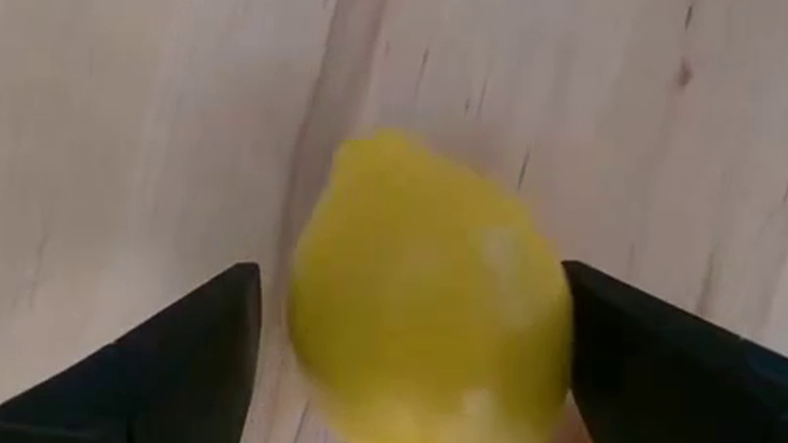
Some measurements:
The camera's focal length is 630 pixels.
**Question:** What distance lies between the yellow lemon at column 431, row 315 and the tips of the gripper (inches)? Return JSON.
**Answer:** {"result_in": 0.8}

